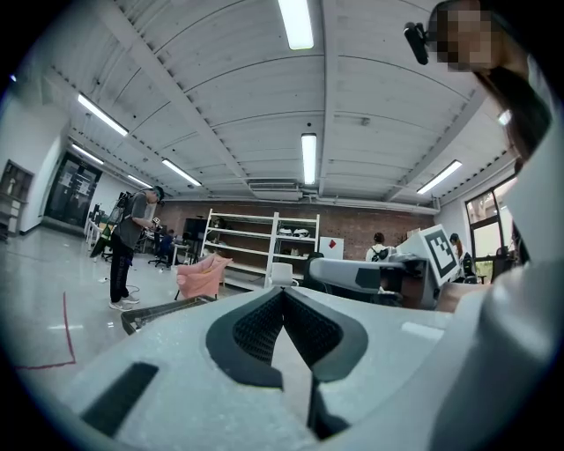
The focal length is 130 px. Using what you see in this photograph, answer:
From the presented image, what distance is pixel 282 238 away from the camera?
3212 mm

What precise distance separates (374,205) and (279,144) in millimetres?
2973

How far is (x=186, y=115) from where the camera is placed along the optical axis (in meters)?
1.403

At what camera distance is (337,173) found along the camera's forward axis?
9.563 ft

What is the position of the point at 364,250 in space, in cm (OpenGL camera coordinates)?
(226.1, -78.1, -328.4)

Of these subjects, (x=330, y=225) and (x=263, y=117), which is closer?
(x=263, y=117)

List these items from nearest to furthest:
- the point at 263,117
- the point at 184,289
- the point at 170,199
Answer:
the point at 184,289
the point at 263,117
the point at 170,199

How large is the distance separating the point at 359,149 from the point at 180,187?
19.378 ft

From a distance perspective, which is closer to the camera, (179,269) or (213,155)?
(179,269)

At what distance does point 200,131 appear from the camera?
1754 mm

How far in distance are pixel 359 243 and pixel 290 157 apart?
2.866 metres

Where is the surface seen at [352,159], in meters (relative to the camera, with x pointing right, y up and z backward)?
(1.420, 1.259, -2.347)

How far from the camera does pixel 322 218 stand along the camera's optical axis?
12.310ft

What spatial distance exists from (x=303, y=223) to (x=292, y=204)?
90.3 centimetres

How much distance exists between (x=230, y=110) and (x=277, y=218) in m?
2.417

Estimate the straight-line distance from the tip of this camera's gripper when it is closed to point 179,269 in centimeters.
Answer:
247.5

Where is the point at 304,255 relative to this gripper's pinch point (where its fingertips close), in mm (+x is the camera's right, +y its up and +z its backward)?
(533, -765, -3044)

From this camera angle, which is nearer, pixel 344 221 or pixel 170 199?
pixel 344 221

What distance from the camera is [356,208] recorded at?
143.21 inches

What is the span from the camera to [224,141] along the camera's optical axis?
224.3 centimetres

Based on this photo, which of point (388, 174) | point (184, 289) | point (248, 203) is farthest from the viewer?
point (248, 203)

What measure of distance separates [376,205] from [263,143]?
10.902ft

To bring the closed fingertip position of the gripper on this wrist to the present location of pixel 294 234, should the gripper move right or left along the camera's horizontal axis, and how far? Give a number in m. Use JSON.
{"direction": "right", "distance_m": 0.299}

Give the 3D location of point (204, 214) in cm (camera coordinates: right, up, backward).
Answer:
(-293.7, 29.6, -457.3)

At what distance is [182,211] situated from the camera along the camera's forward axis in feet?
15.940

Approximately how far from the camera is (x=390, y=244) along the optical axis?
10.350 ft

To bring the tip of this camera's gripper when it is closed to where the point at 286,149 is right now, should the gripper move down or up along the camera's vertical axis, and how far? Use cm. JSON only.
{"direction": "up", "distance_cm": 146.5}
